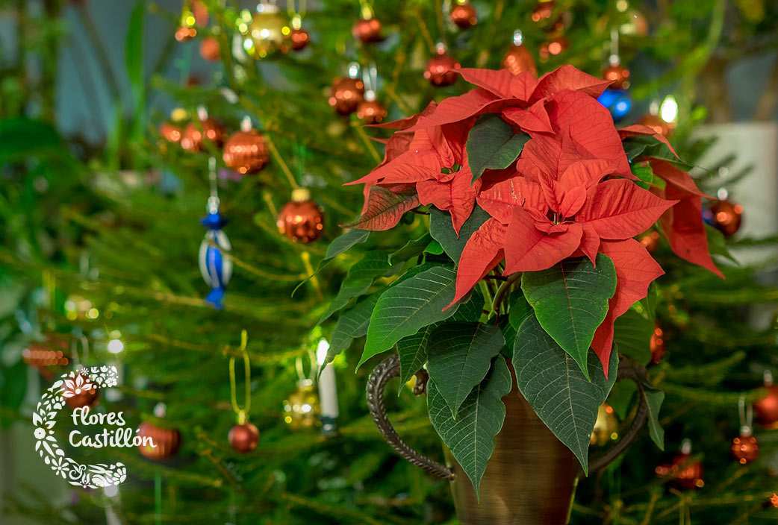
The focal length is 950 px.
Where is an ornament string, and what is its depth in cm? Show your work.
Location: (246, 379)
Edge pixels: (240, 424), (241, 330)
Apparent size = sqrt((241 - 240)^2 + (424 - 330)^2) = 94 px
Real size ≈ 9.5 cm
Depth = focal length * real size / apparent size = 950 * 9.5 / 94 = 96.0 cm
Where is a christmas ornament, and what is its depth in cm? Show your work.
Location: (214, 245)
Edge pixels: (212, 156), (217, 309)
Apparent size = sqrt((217 - 212)^2 + (309 - 156)^2) = 153 px
Real size ≈ 16.1 cm
Depth = focal length * real size / apparent size = 950 * 16.1 / 153 = 100.0 cm
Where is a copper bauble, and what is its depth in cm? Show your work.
Location: (301, 218)
Edge pixels: (297, 189), (304, 241)
Apparent size = sqrt((304 - 297)^2 + (241 - 189)^2) = 52 px
Real size ≈ 5.2 cm
Depth = focal length * real size / apparent size = 950 * 5.2 / 52 = 95.0 cm
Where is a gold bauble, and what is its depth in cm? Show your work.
Location: (302, 406)
Edge pixels: (296, 429), (309, 379)
Apparent size = sqrt((309 - 296)^2 + (429 - 379)^2) = 52 px
Real size ≈ 5.5 cm
Depth = focal length * real size / apparent size = 950 * 5.5 / 52 = 100.5 cm
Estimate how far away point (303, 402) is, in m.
0.996
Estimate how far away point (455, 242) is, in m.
0.684
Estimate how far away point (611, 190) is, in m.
0.669
